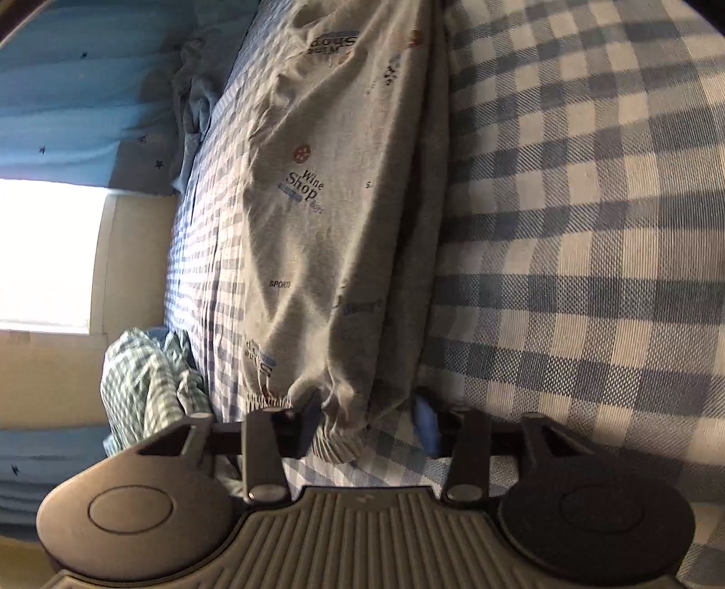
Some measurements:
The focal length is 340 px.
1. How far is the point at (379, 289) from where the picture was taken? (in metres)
0.128
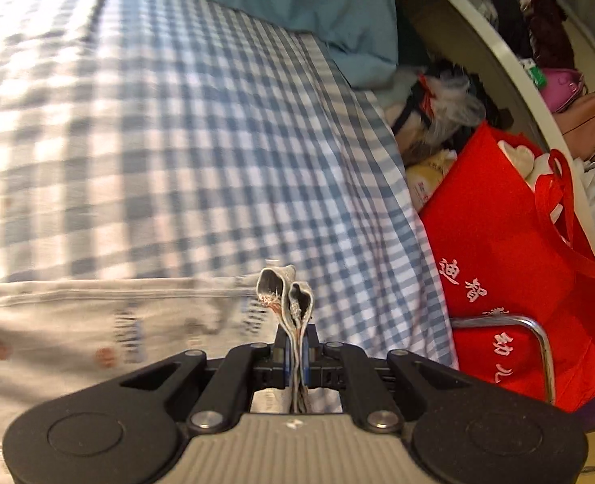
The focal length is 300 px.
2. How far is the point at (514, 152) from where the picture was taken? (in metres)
0.415
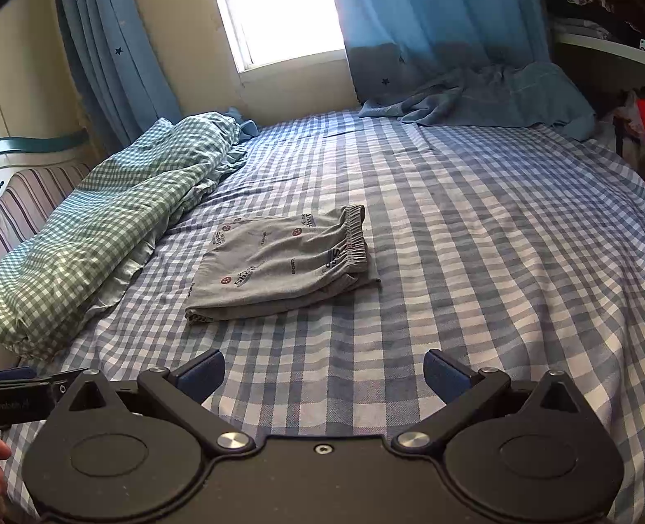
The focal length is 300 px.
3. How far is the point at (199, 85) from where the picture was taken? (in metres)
1.186
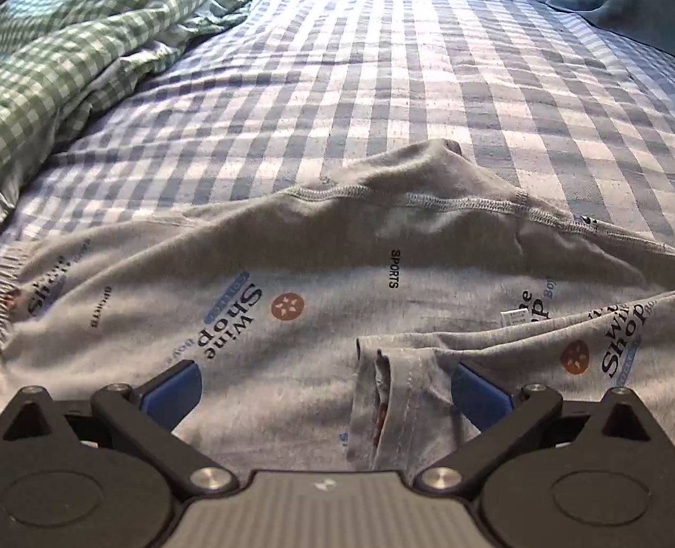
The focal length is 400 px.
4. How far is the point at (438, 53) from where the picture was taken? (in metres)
0.381
